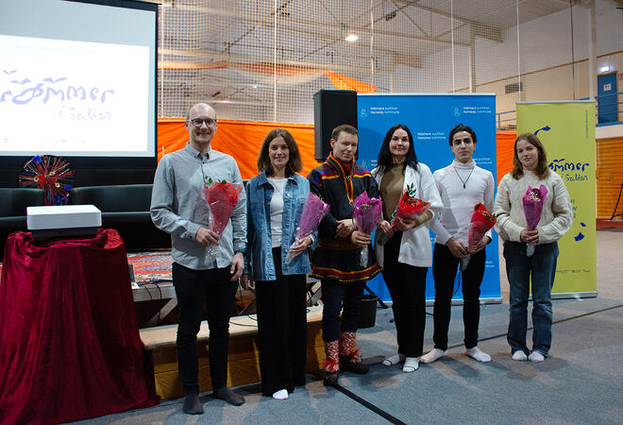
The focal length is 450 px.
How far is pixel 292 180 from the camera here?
2410 mm

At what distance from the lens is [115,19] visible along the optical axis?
4309 mm

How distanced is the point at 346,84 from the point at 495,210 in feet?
17.1

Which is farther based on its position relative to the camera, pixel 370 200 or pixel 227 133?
pixel 227 133

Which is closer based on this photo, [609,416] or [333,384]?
[609,416]

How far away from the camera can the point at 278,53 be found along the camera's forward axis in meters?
7.15

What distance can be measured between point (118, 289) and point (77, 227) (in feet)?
1.19

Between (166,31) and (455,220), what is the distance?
17.1 feet

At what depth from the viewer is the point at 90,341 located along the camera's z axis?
7.02 feet

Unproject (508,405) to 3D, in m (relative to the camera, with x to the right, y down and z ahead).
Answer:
(0.97, 0.96, 2.23)

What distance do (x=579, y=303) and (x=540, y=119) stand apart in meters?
1.85

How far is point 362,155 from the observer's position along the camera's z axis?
4.36 m

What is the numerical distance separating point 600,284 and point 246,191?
465 centimetres

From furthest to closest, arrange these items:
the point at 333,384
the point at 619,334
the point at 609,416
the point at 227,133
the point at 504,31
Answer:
the point at 504,31 > the point at 227,133 > the point at 619,334 > the point at 333,384 > the point at 609,416

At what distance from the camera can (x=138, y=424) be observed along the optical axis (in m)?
2.06

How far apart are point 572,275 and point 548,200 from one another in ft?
7.11

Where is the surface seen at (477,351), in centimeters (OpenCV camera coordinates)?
(107, 90, 290)

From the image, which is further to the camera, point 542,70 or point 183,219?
point 542,70

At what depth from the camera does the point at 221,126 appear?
6.77 metres

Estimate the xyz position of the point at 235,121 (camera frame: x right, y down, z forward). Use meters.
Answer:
(-1.16, -1.39, 6.89)

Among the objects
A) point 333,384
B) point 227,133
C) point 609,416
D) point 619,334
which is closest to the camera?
point 609,416

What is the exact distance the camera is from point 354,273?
8.27 feet

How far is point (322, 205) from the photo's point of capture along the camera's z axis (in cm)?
232
